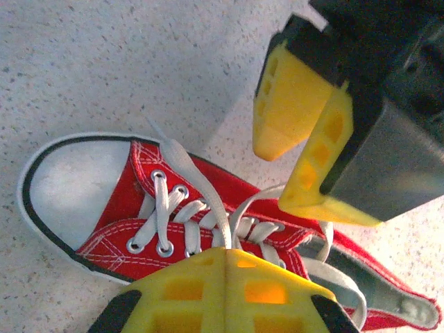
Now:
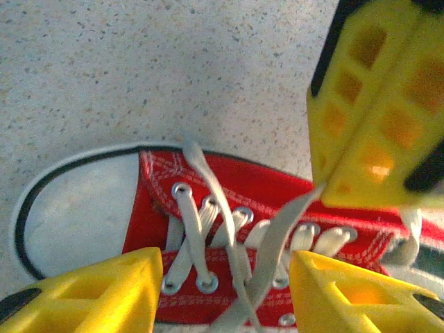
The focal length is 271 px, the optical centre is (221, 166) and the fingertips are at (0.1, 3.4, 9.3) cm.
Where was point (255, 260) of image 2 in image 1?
[205, 237]
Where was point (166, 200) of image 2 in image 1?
[146, 181]
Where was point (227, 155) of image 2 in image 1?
[202, 158]
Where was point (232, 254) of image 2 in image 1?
[188, 230]
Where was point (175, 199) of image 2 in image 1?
[152, 181]
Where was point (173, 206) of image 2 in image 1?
[150, 186]
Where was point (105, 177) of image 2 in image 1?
[102, 154]
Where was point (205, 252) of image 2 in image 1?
[168, 225]
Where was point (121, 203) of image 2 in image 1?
[110, 175]
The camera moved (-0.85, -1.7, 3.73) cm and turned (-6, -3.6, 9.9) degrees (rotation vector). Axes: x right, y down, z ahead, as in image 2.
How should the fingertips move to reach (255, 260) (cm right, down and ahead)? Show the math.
Same point in image 1: (205, 237)
Lens distortion: small
With the camera's turn undone = (205, 237) rotated by (6, 3.6, -9.9) degrees = (232, 208)
Disparity in y = 208 - 260 = -52 px
Pixels from centre = 208 - 166 = 42 px
Depth = (focal length × move down - pixels from centre × move ahead) / disparity = (271 × (-1.7) - 42 × 3.73) / (-52) = (-460.7 - 156.66) / (-52) = -617.36 / (-52) = 11.9 cm
Right of the camera = (x - centre x) × depth / focal length = (255 - 221) × 11.9 / 271 = 1.5 cm
Down from the camera = (y - centre y) × depth / focal length = (260 - 166) × 11.9 / 271 = 4.1 cm
From the fingertips = (right, down, depth) - fingertips = (1.5, 4.1, 11.9) - (0.1, 3.4, 9.3) = (1.4, 0.7, 2.6) cm
Between the fingers? no
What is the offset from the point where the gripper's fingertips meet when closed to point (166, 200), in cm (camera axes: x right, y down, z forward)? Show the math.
Same point in image 1: (146, 181)
Lens distortion: small
With the camera's turn undone = (146, 181) rotated by (6, 3.6, -9.9) degrees = (165, 164)
Disparity in y = 164 - 200 = -36 px
Pixels from centre = 164 - 166 = -2 px
Depth = (focal length × move down - pixels from centre × move ahead) / disparity = (271 × (-1.7) - (-2) × 3.73) / (-36) = (-460.7 - (-7.46)) / (-36) = -453.24 / (-36) = 12.6 cm
Right of the camera = (x - centre x) × depth / focal length = (166 - 221) × 12.6 / 271 = -2.6 cm
Down from the camera = (y - centre y) × depth / focal length = (200 - 166) × 12.6 / 271 = 1.6 cm
From the fingertips = (right, down, depth) - fingertips = (-2.6, 1.6, 12.6) - (0.1, 3.4, 9.3) = (-2.7, -1.8, 3.3) cm
Between the fingers? no
